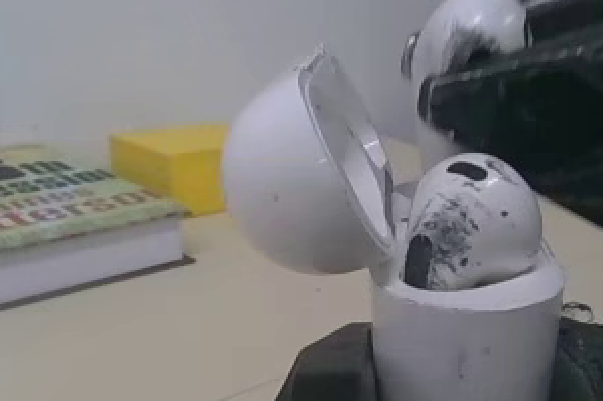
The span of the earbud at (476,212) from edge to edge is 1.3 cm.
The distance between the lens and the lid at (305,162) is 7.0 cm.
